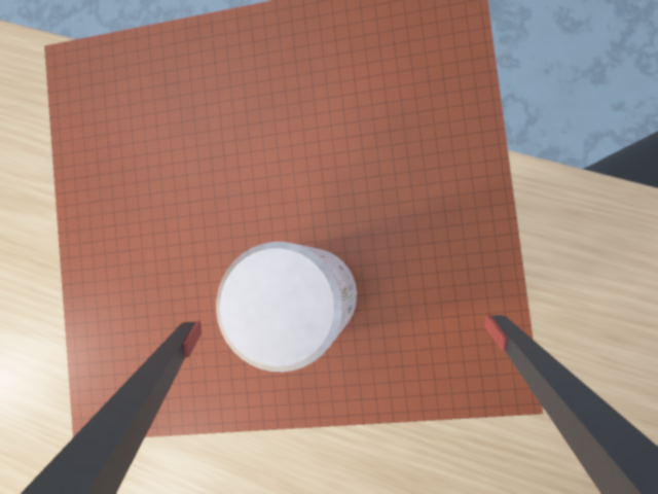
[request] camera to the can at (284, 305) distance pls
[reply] Estimated at 9.6 in.
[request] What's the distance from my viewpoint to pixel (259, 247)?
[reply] 9.8 in or so.
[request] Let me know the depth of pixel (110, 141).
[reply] About 15.2 in from the camera.
